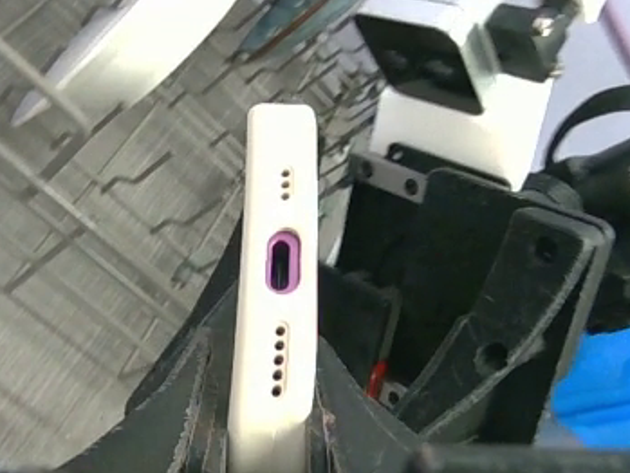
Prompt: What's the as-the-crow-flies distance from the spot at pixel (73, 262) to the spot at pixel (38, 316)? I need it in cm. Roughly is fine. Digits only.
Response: 5

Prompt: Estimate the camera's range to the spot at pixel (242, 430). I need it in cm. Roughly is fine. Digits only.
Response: 9

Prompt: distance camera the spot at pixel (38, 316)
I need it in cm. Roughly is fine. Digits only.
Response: 45

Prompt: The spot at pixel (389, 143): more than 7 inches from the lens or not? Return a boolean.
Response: true

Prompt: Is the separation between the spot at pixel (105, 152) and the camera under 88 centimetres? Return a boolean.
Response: true

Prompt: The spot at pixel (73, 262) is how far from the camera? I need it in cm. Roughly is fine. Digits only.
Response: 48

